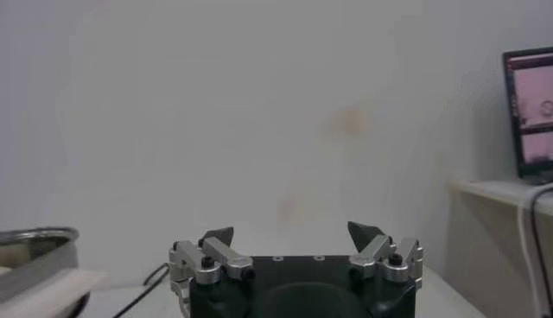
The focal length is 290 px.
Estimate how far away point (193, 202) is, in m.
0.662
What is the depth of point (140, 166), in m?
0.654
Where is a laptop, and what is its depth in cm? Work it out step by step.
Pixel: (529, 112)
Opposite edges: (527, 49), (527, 180)
Size in the image = 180 - 49 = 131 px
True size ≈ 26.3 cm
Distance from the camera = focal length * true size / size in the image = 290 * 26.3 / 131 = 58.2 cm
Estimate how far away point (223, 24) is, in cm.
63.3
